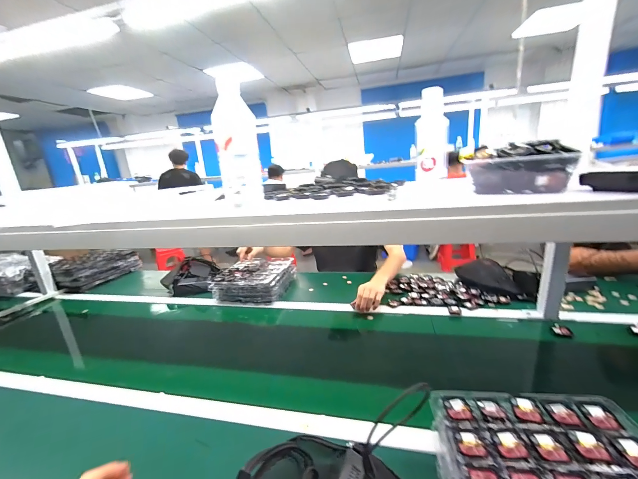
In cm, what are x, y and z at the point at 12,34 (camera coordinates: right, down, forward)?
(-119.2, -79.7, 106.4)

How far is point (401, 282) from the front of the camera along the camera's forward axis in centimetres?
108.6

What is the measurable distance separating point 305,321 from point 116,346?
1101 mm

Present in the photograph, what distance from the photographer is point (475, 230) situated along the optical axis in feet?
3.144

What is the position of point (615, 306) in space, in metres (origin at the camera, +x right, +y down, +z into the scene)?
(0.937, 0.212, 0.863)

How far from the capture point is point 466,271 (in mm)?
1057

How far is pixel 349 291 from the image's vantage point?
42.69 inches

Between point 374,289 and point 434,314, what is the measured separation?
0.200 metres

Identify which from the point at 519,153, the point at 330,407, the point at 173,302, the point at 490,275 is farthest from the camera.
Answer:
the point at 173,302

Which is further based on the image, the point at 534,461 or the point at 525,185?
the point at 525,185

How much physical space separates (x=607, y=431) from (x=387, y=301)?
601mm

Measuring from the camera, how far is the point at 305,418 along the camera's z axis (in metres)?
0.560

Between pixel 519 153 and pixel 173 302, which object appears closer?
pixel 519 153

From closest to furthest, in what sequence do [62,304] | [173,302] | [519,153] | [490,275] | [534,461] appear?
[534,461] < [519,153] < [490,275] < [173,302] < [62,304]

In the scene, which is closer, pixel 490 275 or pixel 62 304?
pixel 490 275

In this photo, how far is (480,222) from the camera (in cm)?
93.0

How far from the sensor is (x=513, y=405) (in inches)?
16.93

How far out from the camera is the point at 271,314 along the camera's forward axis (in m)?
1.065

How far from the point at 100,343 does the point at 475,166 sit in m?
1.774

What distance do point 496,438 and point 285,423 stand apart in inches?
14.64

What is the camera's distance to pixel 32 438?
93.3cm

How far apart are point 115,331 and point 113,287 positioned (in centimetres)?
22.2

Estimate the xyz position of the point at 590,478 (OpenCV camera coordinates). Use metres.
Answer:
(0.326, 0.287, 0.329)
